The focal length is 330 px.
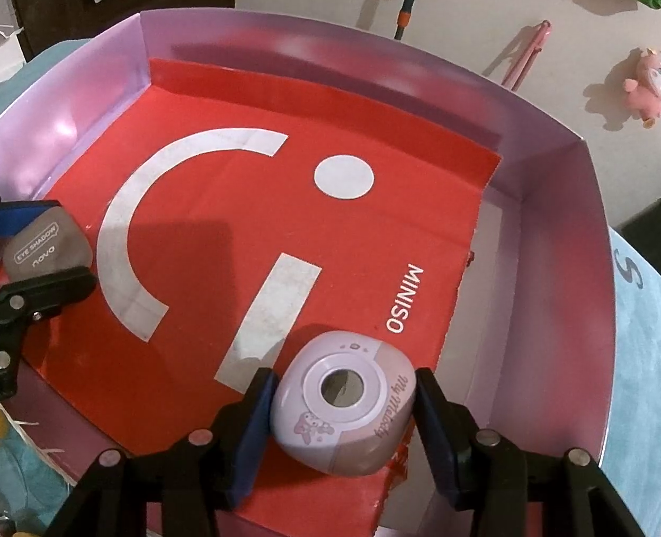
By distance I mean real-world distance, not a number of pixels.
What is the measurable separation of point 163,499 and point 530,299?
165 millimetres

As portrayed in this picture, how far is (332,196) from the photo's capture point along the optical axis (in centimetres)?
16.8

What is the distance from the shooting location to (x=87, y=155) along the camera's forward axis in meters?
0.171

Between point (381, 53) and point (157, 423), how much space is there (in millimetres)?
208

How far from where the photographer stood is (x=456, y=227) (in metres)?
0.163

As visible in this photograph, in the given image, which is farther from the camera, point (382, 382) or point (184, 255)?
point (184, 255)

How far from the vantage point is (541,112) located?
131mm

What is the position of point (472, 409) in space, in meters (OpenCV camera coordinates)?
(0.064, 0.063, 0.127)

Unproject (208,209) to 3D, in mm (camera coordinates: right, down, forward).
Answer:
(-63, -31, 159)

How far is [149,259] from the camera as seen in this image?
143 millimetres

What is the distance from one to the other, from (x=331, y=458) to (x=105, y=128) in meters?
0.253

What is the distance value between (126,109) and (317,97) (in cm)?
15.0

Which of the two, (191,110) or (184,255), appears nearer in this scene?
(184,255)

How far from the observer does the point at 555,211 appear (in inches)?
5.51

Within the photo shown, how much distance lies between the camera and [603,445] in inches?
2.25

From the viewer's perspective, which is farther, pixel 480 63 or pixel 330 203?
pixel 480 63

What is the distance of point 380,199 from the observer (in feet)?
0.551

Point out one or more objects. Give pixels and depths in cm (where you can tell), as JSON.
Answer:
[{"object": "grey case", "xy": [49, 247]}, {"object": "lilac case", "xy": [343, 403], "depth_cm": 9.4}, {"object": "pink box wall", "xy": [550, 223], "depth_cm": 14.3}]
